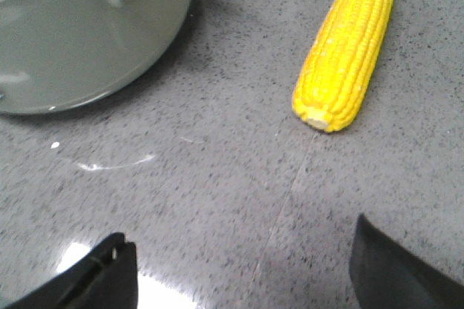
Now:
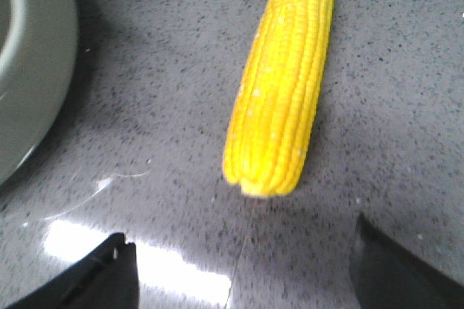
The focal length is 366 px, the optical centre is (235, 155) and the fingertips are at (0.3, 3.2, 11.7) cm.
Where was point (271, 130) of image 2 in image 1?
[339, 67]
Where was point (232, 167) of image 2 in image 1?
[302, 94]
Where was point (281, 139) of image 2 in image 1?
[346, 75]
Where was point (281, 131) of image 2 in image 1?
[347, 68]
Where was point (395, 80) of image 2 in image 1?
[440, 63]
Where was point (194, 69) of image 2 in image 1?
[274, 37]
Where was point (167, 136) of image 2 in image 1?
[245, 82]
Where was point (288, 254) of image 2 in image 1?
[337, 184]
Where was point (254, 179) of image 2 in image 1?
[320, 102]
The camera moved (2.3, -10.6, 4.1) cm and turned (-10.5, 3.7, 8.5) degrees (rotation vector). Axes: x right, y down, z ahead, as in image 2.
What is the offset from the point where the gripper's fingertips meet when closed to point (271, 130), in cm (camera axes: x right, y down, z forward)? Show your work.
In image 1: (339, 67)
Lens distortion: small
With the camera's turn undone = (339, 67) rotated by (10.5, -3.7, -8.5) degrees = (300, -20)
Shift in y = -20 - 130 = -150 px
Pixels from centre = -20 - 155 = -175 px
Depth = (focal length * move down - pixels from centre * move ahead) / shift = (366 * (-10.6) - (-175) * 4.1) / (-150) = (-3879.6 - (-717.5)) / (-150) = -3162.1 / (-150) = 21.1 cm
Right of the camera = (x - centre x) * depth / focal length = (271 - 235) * 21.1 / 366 = 2.1 cm
Down from the camera = (y - centre y) * depth / focal length = (130 - 155) * 21.1 / 366 = -1.4 cm
Offset = (right, down, depth) - fingertips = (2.1, -1.4, 21.1) - (0.3, 3.2, 11.7) = (1.8, -4.6, 9.4) cm
Between the fingers? no
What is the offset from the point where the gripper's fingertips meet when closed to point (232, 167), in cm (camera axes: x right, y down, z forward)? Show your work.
In image 1: (302, 94)
Lens distortion: small
With the camera's turn undone = (302, 94) rotated by (10.5, -3.7, -8.5) degrees = (265, 15)
Shift in y = 15 - 167 = -152 px
Pixels from centre = 15 - 155 = -140 px
Depth = (focal length * move down - pixels from centre * move ahead) / shift = (366 * (-10.6) - (-140) * 4.1) / (-152) = (-3879.6 - (-574)) / (-152) = -3305.6 / (-152) = 21.7 cm
Right of the camera = (x - centre x) * depth / focal length = (232 - 235) * 21.7 / 366 = -0.2 cm
Down from the camera = (y - centre y) * depth / focal length = (167 - 155) * 21.7 / 366 = 0.7 cm
Offset = (right, down, depth) - fingertips = (-0.2, 0.7, 21.7) - (0.3, 3.2, 11.7) = (-0.5, -2.5, 10.0) cm
Between the fingers? no
